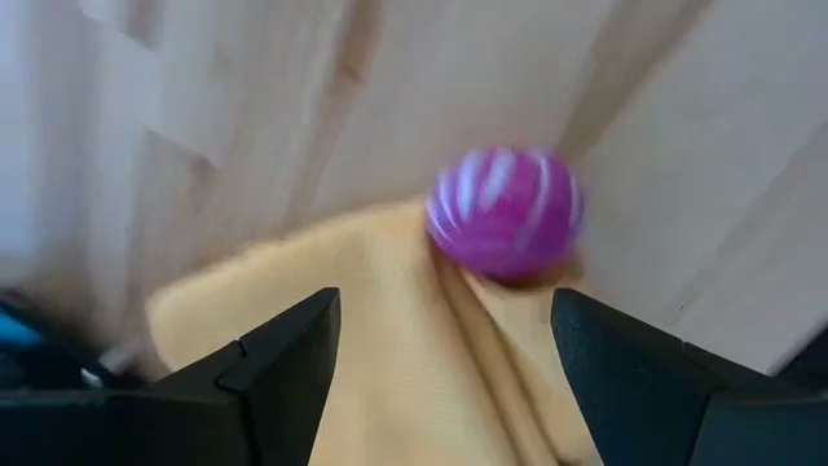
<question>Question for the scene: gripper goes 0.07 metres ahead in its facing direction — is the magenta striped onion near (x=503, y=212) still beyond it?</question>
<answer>no</answer>
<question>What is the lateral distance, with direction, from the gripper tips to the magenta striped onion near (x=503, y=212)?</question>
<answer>To be in line with the magenta striped onion near (x=503, y=212), the fingertips should slide 0.019 metres right.</answer>
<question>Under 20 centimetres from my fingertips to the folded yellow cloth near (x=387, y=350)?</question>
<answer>yes</answer>
